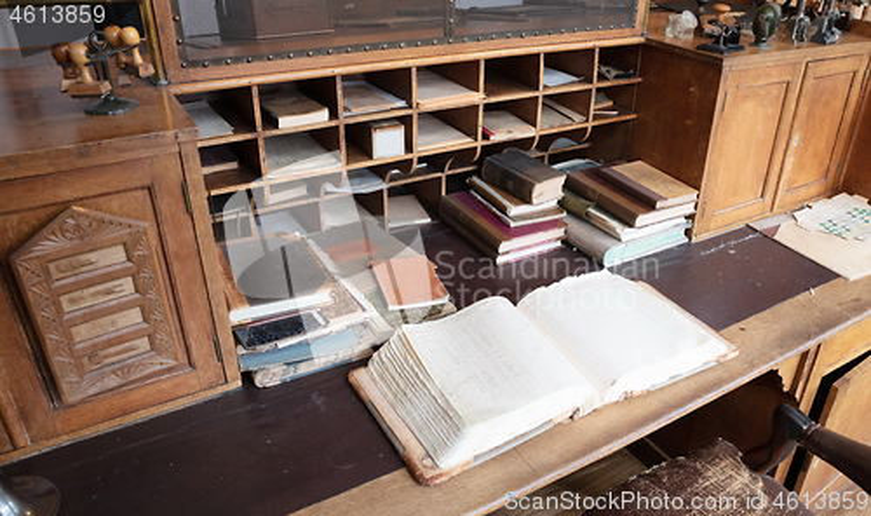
Of the brown leather book at column 621, row 199 and the open ledger book at column 525, row 366, the camera is closer to the open ledger book.
The estimated distance from the brown leather book at column 621, row 199 to the open ledger book at column 525, row 366 is two feet.
The longest side of the open ledger book at column 525, row 366 is approximately two feet.
